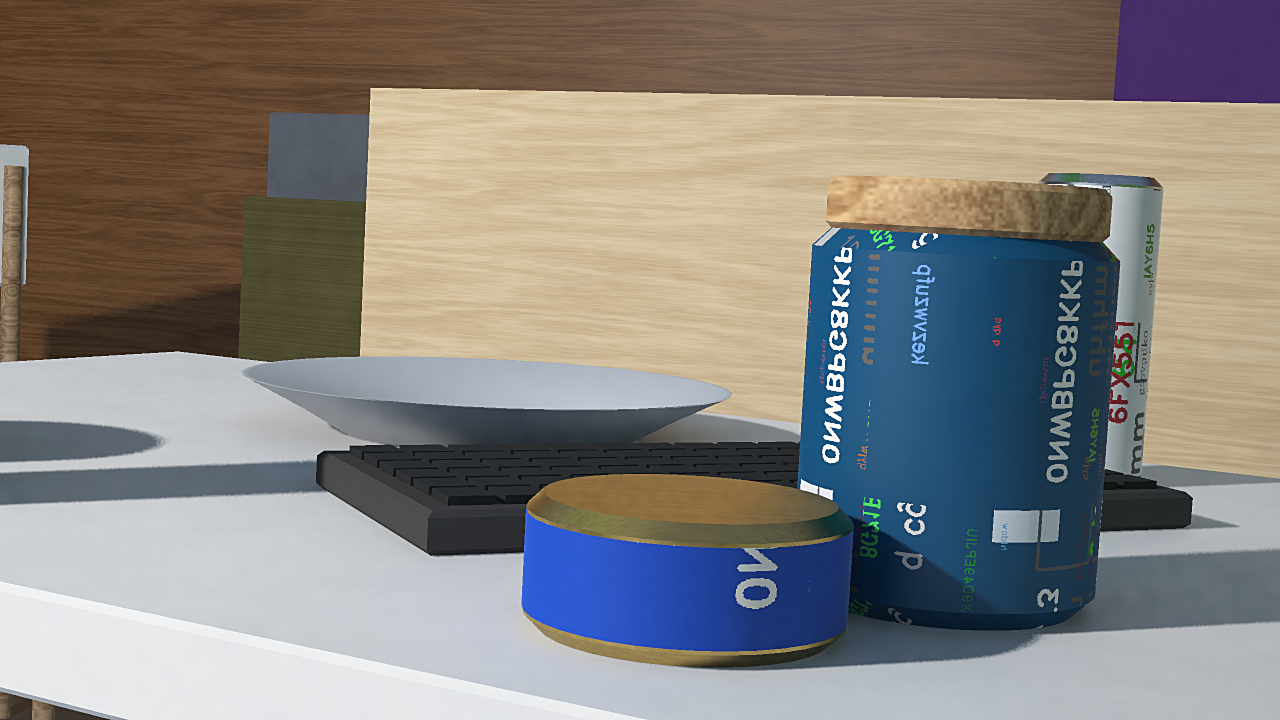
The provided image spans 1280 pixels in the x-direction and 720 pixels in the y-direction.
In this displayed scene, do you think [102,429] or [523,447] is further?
[102,429]

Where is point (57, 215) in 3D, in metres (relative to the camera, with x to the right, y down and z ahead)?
(-1.167, -0.290, 3.577)

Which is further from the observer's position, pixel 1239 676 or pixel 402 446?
pixel 402 446

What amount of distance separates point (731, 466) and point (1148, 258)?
0.229m

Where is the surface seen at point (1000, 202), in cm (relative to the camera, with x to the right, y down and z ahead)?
(9.5, -4.2, 47.2)

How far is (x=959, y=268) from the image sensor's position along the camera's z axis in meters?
0.471

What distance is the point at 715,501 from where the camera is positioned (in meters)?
0.460

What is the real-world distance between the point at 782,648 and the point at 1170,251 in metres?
0.691

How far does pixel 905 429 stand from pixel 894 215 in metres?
0.058

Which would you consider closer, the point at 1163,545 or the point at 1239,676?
the point at 1239,676

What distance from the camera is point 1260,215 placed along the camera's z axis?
1.025 metres

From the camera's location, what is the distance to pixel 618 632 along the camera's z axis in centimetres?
42.9

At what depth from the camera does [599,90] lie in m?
3.210

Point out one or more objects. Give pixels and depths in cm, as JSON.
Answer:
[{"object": "jar", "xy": [962, 395], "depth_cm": 47.3}, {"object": "plate", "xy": [484, 391], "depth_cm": 92.3}]

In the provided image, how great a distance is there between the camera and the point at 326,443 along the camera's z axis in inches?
30.60

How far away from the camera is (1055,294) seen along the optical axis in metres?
0.475

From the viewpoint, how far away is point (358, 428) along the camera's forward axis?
0.779 metres

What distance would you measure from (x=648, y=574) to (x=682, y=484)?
2.52 inches
